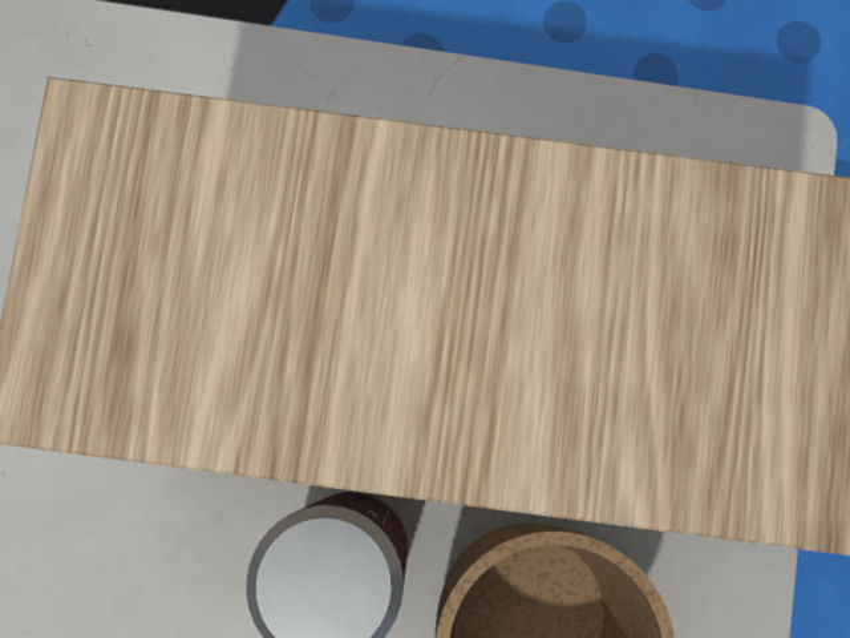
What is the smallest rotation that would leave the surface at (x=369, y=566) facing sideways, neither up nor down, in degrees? ~90 deg.
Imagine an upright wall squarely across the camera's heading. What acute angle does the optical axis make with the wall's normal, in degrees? ~82 deg.
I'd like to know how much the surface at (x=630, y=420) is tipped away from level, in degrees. ~0 deg.
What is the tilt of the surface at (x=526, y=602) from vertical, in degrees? ~90 deg.
